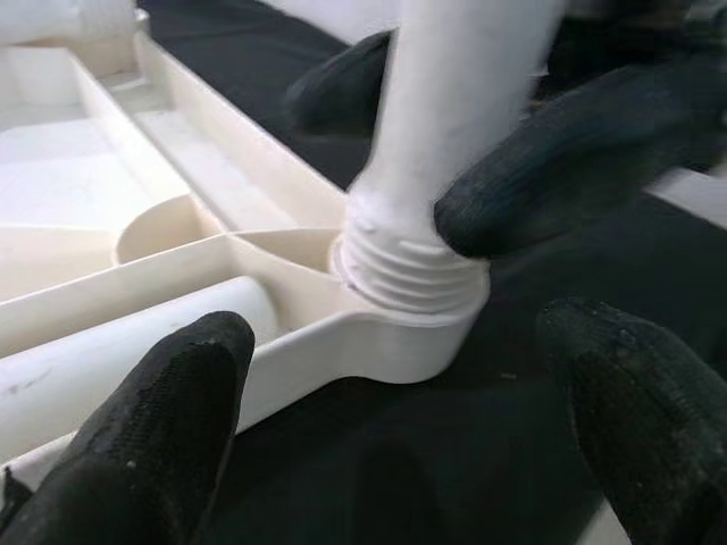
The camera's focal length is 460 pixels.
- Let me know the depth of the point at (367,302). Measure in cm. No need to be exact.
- 15 cm
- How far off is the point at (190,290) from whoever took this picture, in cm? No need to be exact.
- 17 cm
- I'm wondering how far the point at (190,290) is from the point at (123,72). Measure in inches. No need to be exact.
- 10 in
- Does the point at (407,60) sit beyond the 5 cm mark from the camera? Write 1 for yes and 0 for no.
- 1
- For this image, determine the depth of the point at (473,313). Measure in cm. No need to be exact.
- 16 cm
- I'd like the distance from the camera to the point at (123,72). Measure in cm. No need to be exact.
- 34 cm
